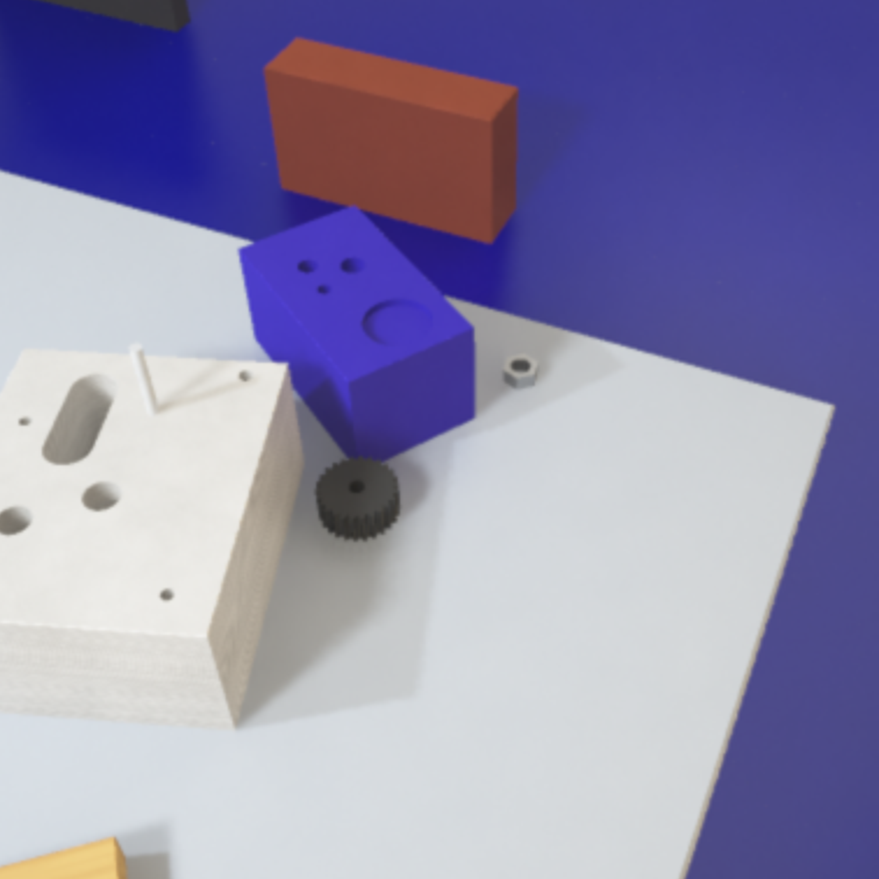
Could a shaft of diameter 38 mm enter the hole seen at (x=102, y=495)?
no
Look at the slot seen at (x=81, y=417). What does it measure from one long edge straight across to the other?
about 25 mm
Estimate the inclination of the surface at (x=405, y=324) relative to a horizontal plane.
about 0°
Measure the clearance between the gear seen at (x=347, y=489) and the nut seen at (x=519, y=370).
about 106 mm
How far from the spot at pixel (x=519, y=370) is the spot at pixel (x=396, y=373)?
about 116 mm
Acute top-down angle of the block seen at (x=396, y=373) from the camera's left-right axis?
about 58°
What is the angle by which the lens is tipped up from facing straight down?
about 43°
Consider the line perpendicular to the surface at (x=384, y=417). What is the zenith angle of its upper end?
about 90°
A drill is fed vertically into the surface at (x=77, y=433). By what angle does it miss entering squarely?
about 90°
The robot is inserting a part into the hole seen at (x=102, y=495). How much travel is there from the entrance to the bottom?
about 14 mm
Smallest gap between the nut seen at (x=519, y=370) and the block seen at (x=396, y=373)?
about 31 mm
